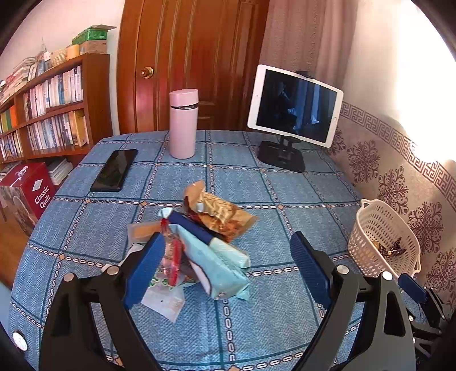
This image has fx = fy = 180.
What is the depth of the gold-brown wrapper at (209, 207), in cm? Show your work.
Physical size ≈ 9.0 cm
Endpoints: (184, 191), (245, 231)
Size in pixels = √((245 - 184)² + (231 - 191)²) = 73 px
Depth = focal length × physical size / size in pixels = 180 × 9.0 / 73 = 22.2 cm
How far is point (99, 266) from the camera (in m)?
0.177
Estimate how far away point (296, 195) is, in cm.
35.9
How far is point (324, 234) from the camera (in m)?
0.276
